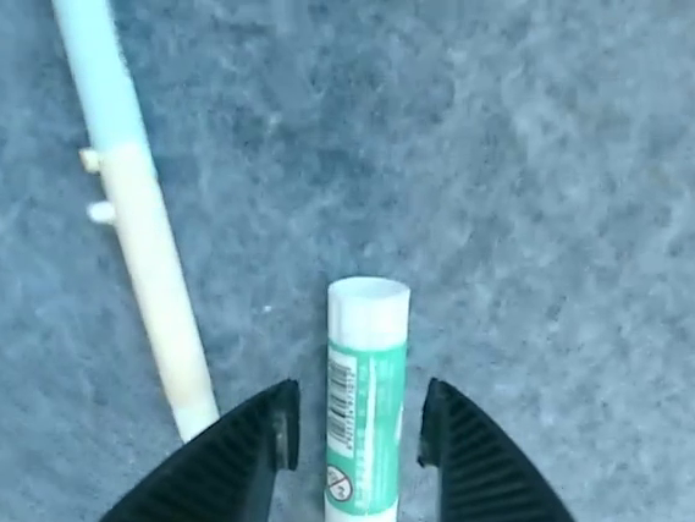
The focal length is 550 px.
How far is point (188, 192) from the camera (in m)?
0.135
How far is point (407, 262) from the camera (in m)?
0.139
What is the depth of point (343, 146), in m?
0.132
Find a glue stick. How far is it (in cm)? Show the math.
Pixel: (367, 306)
Opposite edges: (327, 427), (399, 429)
Span in pixels = sqrt((399 - 327)**2 + (429 - 427)**2) = 72 px
Physical span ~ 1.8 cm
Depth = focal length * physical span / span in pixels = 550 * 1.8 / 72 = 13.8 cm
